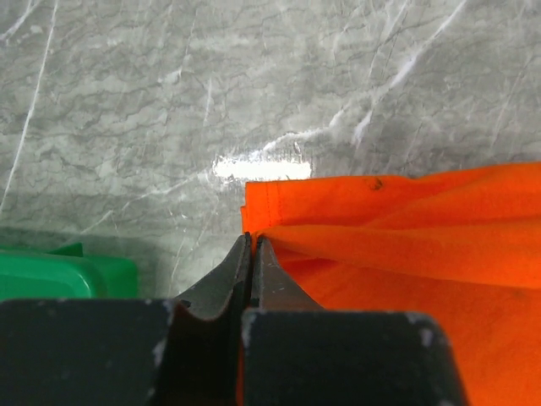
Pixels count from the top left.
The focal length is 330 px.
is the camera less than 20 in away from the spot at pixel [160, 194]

yes

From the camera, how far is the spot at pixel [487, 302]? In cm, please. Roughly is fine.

18

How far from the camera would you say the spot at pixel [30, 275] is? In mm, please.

171

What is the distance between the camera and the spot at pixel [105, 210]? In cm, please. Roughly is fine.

23

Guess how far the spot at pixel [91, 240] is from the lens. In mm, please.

234

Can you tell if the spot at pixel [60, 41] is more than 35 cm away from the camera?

no

